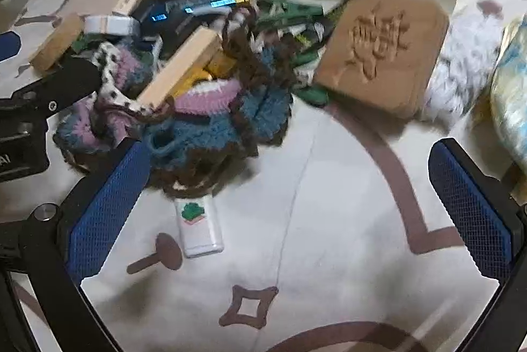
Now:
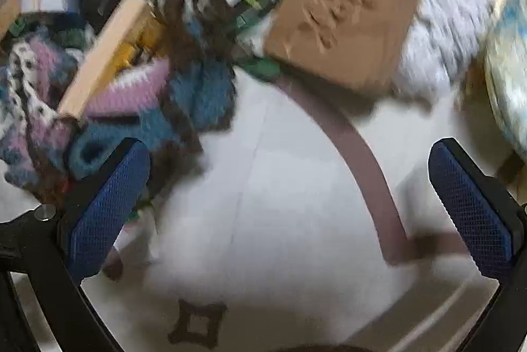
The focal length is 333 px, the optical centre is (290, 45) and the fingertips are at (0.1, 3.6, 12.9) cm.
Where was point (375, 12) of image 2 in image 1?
[408, 53]
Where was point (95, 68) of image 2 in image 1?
[171, 78]
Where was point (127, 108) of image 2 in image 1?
[201, 110]
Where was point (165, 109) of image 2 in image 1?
[233, 116]
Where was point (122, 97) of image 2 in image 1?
[198, 100]
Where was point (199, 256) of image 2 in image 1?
[255, 246]
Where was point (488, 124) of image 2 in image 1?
[493, 140]
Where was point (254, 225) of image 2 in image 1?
[304, 221]
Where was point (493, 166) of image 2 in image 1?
[498, 174]
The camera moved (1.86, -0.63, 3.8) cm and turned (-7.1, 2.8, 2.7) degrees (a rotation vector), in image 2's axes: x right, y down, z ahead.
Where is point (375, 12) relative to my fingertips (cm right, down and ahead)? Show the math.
In image 1: (408, 53)
Lens distortion: too large to triangulate
Depth by eye ~ 13.0 cm
Right of the camera = (x - centre x) * depth / focal length = (375 - 290) * 13.0 / 333 = 3.3 cm
Down from the camera = (y - centre y) * depth / focal length = (12 - 45) * 13.0 / 333 = -1.3 cm
From the fingertips = (right, down, depth) - fingertips = (3.3, -1.3, 13.0) - (0.1, 3.6, 12.9) = (3.2, -4.9, 0.1) cm
Between the fingers? no
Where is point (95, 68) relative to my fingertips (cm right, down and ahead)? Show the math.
In image 1: (171, 78)
Lens distortion: too large to triangulate
Depth by eye ~ 15.9 cm
Right of the camera ~ -10.7 cm
Down from the camera ~ 1.2 cm
From the fingertips = (right, down, depth) - fingertips = (-10.7, 1.2, 15.9) - (0.1, 3.6, 12.9) = (-10.8, -2.4, 3.0) cm
Between the fingers? no
